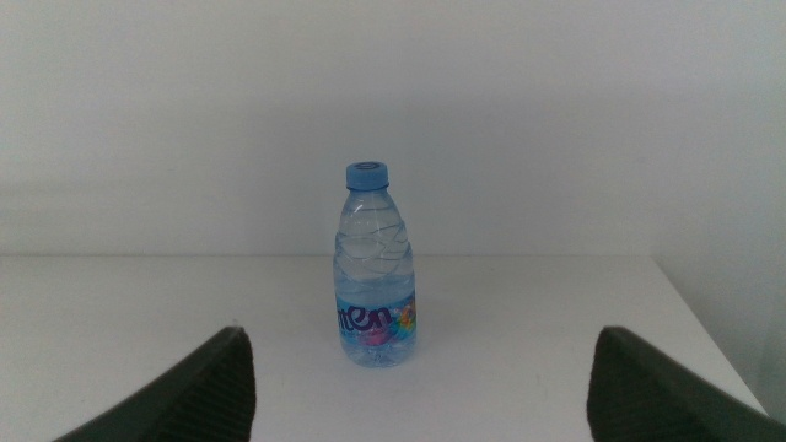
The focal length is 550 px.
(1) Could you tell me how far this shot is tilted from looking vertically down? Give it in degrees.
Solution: ~69°
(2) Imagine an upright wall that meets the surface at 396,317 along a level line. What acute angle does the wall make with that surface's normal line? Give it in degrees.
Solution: ~88°
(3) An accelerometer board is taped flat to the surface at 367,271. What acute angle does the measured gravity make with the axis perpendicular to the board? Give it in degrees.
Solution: ~79°
